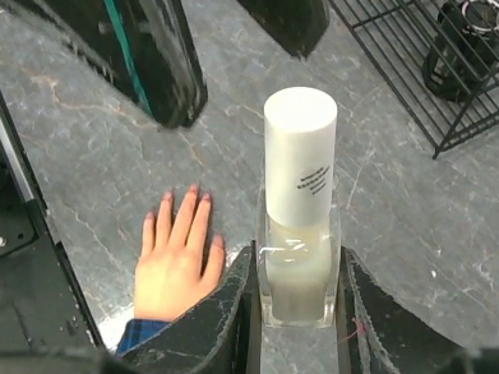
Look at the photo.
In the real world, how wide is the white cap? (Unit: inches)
0.6 inches.

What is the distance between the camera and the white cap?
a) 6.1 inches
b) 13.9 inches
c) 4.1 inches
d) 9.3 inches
c

